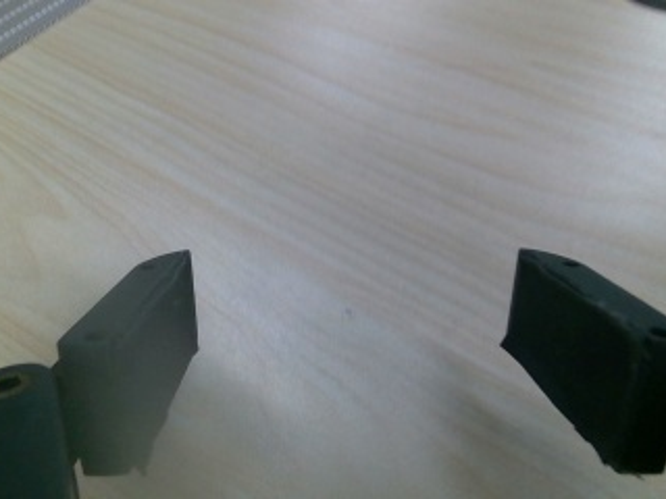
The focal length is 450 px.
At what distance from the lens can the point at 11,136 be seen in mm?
176

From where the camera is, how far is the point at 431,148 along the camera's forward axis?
172 mm

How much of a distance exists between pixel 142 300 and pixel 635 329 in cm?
6.9

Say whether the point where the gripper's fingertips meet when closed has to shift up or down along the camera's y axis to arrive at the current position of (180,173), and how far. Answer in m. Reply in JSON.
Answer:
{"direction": "up", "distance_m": 0.034}

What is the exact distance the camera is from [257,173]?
166 millimetres

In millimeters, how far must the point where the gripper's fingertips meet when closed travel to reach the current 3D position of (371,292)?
31

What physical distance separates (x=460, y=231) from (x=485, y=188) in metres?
0.022

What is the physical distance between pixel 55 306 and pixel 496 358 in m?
0.134

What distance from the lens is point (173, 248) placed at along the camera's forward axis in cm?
14.9

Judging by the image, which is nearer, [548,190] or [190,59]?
[548,190]

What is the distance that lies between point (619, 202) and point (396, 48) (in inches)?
4.39

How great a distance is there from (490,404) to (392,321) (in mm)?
34

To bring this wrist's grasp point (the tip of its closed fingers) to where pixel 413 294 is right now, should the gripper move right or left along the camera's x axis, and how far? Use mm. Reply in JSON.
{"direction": "right", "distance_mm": 21}

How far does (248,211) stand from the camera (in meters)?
0.157

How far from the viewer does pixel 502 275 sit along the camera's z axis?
14.5cm

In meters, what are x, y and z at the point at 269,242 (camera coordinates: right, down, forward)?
(-0.021, -0.002, 0.150)

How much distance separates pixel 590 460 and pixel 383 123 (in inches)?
5.07

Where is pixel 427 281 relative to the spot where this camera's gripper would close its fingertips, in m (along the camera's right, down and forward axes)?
(0.026, 0.004, 0.031)

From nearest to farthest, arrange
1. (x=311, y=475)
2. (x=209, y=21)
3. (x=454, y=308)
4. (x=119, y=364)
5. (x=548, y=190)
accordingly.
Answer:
1. (x=119, y=364)
2. (x=311, y=475)
3. (x=454, y=308)
4. (x=548, y=190)
5. (x=209, y=21)

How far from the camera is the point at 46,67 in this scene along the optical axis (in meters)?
0.198

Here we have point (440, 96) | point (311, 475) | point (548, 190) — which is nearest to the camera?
point (311, 475)

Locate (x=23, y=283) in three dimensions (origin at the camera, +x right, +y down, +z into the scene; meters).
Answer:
(-0.100, 0.011, 0.141)

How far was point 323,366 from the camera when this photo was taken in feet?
0.423

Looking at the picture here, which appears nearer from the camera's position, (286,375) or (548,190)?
(286,375)

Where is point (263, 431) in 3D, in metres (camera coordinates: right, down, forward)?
(-0.019, 0.048, 0.120)

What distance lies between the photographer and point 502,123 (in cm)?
17.9
